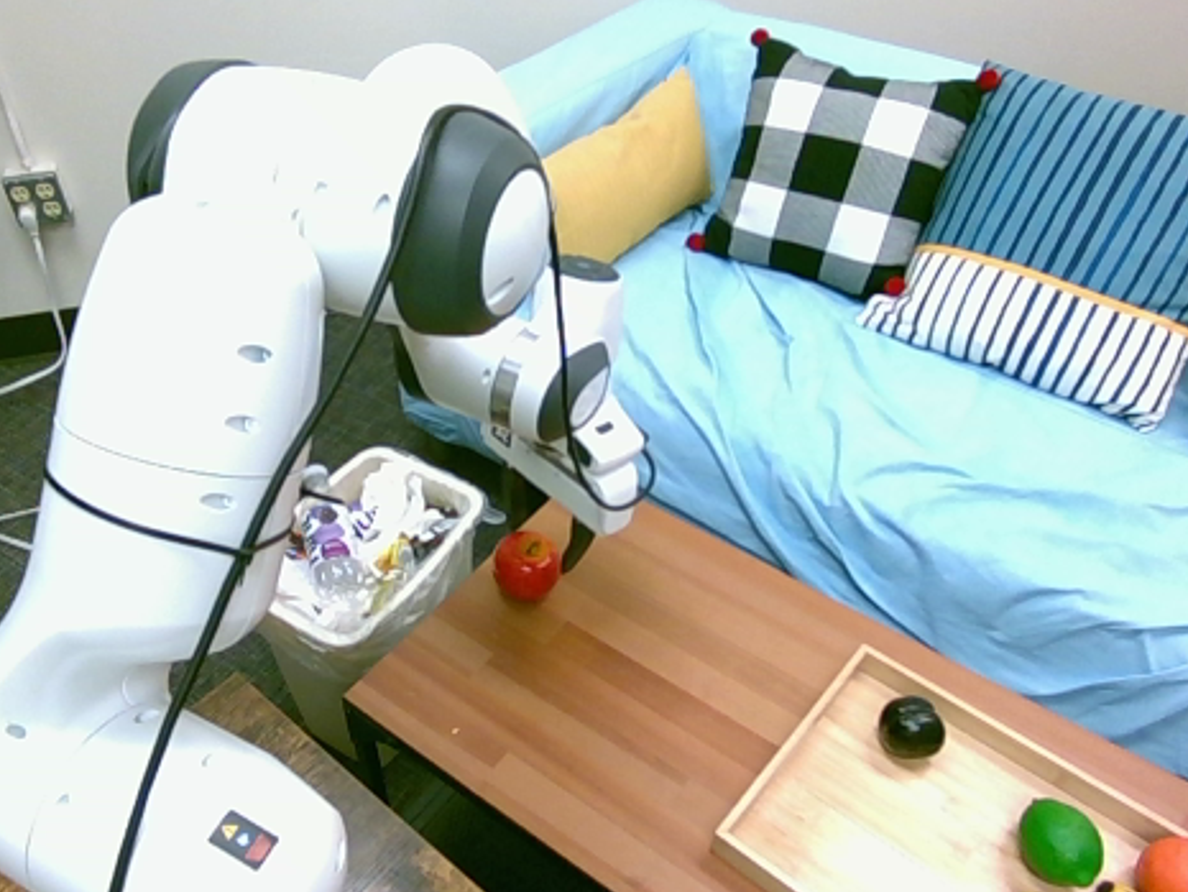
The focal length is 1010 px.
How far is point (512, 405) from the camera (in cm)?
86.7
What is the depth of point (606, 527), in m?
1.002
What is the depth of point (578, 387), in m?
0.859
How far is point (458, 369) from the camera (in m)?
0.877
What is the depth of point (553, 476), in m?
1.040
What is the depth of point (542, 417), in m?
0.861
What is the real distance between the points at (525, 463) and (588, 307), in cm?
23.0
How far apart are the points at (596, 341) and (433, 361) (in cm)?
14.7
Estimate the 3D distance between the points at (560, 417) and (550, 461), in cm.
17.6
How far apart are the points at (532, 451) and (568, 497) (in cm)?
6.4
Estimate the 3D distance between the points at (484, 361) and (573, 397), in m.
0.083
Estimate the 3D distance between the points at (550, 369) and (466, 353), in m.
0.077
